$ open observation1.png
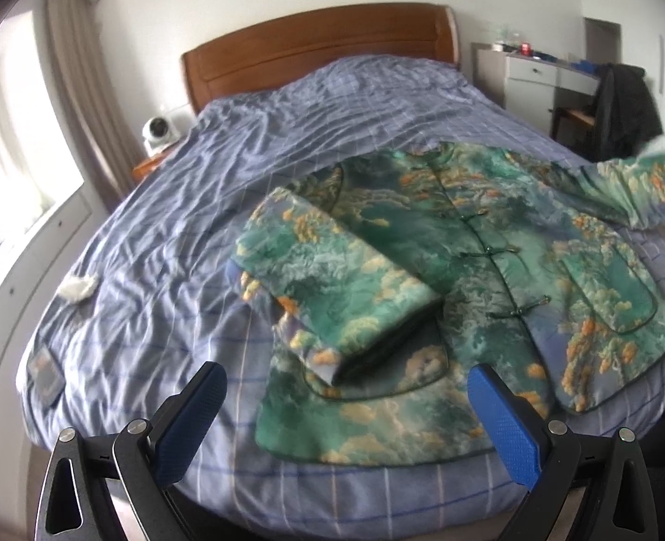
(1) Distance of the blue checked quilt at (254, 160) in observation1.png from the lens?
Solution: 0.80 m
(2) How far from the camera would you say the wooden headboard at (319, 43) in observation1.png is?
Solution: 1.42 m
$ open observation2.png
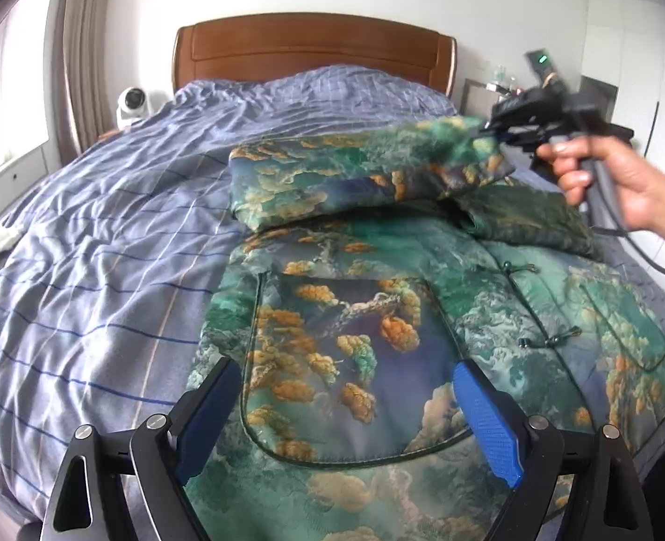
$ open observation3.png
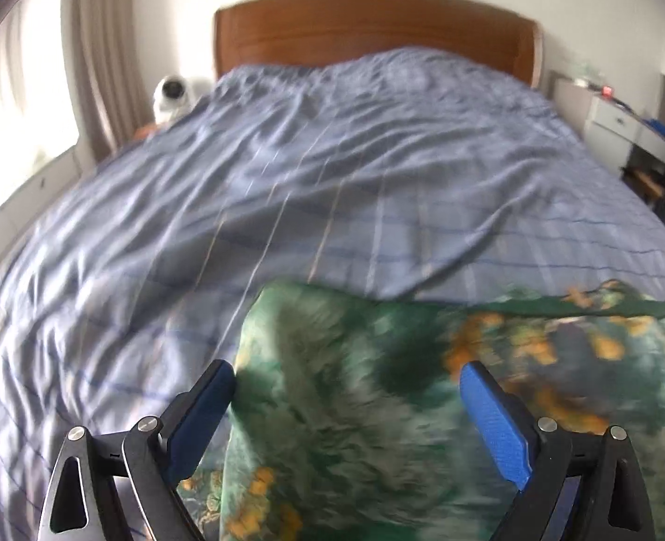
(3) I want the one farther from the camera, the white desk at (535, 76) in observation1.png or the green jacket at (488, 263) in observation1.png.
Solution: the white desk
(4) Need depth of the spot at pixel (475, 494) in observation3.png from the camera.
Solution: 0.08 m
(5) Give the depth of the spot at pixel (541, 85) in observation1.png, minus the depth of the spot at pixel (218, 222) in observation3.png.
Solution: 0.98 m
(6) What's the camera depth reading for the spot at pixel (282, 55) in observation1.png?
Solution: 1.47 m
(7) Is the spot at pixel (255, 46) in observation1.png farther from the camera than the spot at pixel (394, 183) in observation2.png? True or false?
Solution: true
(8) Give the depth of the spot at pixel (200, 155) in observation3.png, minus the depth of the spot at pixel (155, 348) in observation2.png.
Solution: 0.29 m
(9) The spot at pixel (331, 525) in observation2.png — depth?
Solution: 0.09 m
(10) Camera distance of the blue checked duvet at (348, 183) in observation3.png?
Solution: 0.30 m
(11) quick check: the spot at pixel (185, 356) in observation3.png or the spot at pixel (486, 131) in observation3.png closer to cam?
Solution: the spot at pixel (185, 356) in observation3.png
